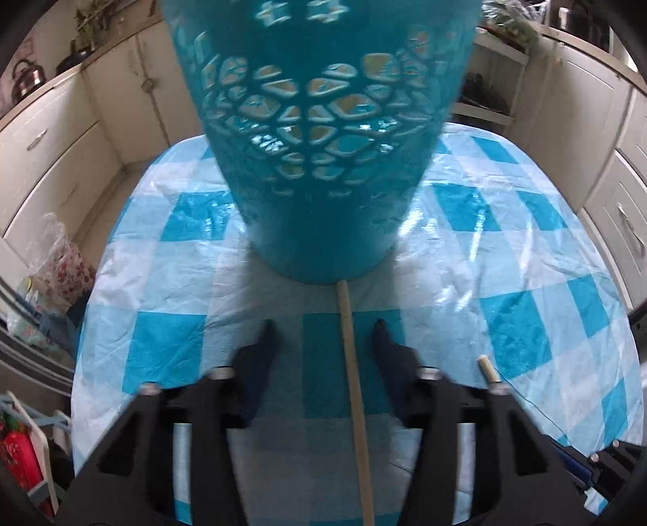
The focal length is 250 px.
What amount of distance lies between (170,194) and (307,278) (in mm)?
161

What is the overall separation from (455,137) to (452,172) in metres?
0.09

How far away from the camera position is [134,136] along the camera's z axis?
2.871 ft

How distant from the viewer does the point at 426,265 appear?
0.499 feet

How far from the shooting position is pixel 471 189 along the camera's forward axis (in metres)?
0.20

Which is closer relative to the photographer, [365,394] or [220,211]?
[365,394]

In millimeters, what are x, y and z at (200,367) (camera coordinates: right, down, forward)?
(-66, 57, 115)

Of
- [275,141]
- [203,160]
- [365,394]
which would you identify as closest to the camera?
[275,141]

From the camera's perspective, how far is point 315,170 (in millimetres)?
74

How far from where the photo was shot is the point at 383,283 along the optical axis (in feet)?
0.48

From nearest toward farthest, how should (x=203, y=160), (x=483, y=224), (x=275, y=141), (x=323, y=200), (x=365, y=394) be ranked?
(x=275, y=141), (x=323, y=200), (x=365, y=394), (x=483, y=224), (x=203, y=160)

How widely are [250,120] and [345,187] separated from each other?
0.04 m

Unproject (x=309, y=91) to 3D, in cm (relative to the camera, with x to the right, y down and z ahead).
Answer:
(-0.3, -4.2, 5.1)

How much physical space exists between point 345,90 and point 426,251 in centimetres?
13.1

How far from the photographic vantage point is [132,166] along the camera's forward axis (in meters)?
1.02

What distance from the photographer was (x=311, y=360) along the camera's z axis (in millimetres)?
120

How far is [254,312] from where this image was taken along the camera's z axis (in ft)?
0.44

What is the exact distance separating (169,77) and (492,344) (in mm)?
1257

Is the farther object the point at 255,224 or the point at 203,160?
the point at 203,160

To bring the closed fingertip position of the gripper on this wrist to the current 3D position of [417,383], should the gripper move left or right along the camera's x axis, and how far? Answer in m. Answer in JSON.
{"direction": "right", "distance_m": 0.032}

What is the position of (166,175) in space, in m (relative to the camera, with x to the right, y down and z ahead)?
(-0.162, -0.091, 0.211)

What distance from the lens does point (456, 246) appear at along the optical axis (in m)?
0.16

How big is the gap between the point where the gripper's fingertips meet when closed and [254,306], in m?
0.04

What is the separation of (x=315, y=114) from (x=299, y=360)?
109 mm

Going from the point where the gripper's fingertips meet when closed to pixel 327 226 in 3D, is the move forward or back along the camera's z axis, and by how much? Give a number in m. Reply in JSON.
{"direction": "back", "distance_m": 0.030}

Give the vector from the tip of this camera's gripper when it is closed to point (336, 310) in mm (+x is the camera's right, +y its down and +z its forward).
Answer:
(8, -9, 5)

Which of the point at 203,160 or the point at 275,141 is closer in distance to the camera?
the point at 275,141
